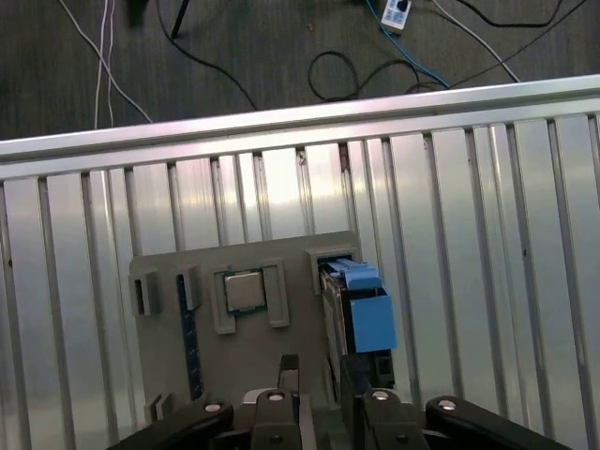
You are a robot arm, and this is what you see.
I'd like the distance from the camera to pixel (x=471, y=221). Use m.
about 0.347m
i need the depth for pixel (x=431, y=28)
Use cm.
about 120.8cm
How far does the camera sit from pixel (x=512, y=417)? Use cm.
about 34.2cm
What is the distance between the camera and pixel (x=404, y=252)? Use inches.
about 13.6in
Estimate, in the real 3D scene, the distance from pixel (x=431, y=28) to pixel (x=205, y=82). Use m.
about 0.759m
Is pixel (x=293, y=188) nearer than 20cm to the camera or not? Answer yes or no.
no
